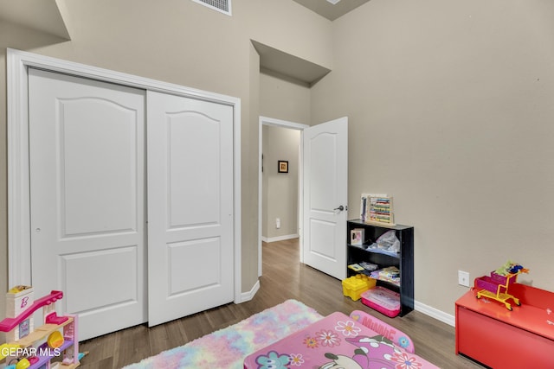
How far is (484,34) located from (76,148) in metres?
3.34

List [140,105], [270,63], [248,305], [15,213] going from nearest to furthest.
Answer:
[15,213] → [140,105] → [248,305] → [270,63]

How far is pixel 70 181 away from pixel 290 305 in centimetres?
217

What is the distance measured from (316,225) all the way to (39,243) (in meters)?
2.75

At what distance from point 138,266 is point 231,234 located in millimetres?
843

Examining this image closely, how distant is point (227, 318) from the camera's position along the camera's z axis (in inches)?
84.8

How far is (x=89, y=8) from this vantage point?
1.75 m

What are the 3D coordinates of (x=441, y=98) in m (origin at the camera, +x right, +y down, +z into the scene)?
(1.51, -0.80, 2.15)

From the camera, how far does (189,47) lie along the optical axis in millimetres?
2133

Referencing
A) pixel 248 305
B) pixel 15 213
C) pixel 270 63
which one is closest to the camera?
pixel 15 213

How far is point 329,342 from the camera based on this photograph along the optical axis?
1238mm

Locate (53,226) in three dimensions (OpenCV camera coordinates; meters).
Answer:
(-1.63, 0.31, 1.70)

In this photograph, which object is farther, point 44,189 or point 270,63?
point 270,63

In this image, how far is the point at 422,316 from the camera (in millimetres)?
2215

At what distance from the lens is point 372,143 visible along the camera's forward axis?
2.73 m

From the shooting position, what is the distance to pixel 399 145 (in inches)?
97.3

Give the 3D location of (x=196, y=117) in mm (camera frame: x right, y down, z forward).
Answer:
(-763, -628, 2199)

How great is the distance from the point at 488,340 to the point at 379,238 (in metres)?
1.15

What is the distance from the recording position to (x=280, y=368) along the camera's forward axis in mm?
1066

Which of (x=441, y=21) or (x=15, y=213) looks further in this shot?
(x=441, y=21)

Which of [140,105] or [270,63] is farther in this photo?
[270,63]

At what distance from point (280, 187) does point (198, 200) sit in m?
2.87

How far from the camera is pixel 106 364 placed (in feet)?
5.28
